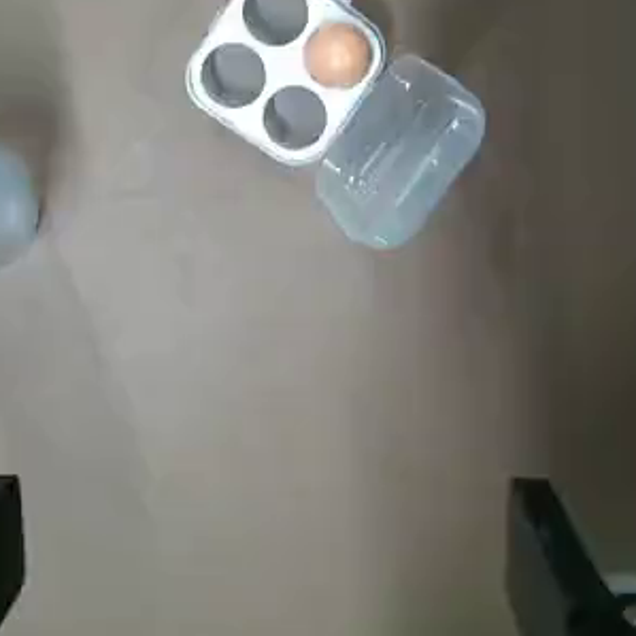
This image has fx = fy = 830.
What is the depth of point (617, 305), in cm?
58.6
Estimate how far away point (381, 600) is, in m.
0.641
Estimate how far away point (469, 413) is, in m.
0.604
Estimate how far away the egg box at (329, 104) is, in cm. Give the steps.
Actual size ≈ 9.8 cm
Edges: (286, 162), (381, 36)
Apparent size = √((381 - 286)² + (162 - 36)²) = 158 px
Distance from the camera = focal length × actual size / apparent size = 830 × 9.8 / 158 = 51.5 cm
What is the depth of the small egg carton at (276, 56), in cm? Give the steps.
Actual size ≈ 10.1 cm
Edges: (218, 17), (354, 108)
Apparent size = √((354 - 218)² + (108 - 17)²) = 164 px
Distance from the camera = focal length × actual size / apparent size = 830 × 10.1 / 164 = 51.1 cm
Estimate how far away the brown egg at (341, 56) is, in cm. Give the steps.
Actual size ≈ 4.0 cm
Edges: (305, 56), (371, 56)
Apparent size = 371 - 305 = 66 px
Distance from the camera = focal length × actual size / apparent size = 830 × 4.0 / 66 = 50.3 cm
